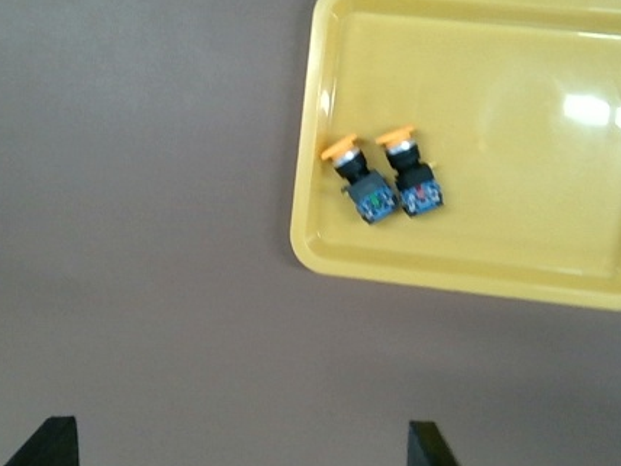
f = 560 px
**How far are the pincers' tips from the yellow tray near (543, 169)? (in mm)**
I estimate 447 millimeters.

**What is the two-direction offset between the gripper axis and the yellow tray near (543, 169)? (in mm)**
The gripper should go 253 millimeters to the right and 73 millimeters up.

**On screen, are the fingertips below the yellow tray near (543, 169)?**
Yes.

